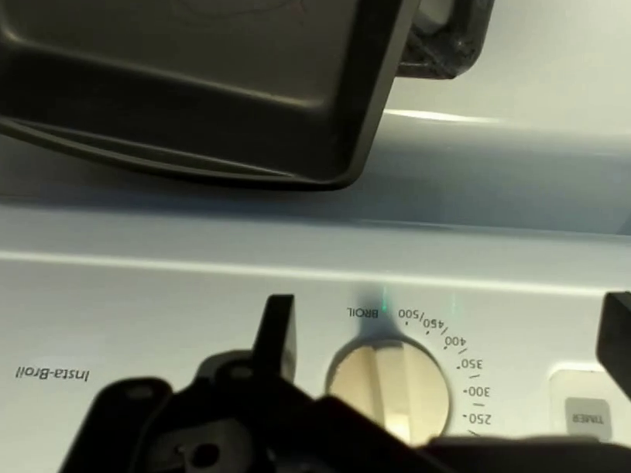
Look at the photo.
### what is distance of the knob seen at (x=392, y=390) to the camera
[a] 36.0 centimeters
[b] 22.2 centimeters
b

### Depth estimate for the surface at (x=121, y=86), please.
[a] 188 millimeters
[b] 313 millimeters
b

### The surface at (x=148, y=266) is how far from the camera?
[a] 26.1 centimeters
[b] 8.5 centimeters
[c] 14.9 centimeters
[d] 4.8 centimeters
a

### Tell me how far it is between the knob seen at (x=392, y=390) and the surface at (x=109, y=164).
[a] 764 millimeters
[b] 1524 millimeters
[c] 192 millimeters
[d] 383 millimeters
c

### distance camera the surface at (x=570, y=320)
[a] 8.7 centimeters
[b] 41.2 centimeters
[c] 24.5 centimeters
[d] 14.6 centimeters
c

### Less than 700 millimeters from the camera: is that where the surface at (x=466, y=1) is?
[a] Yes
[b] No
a

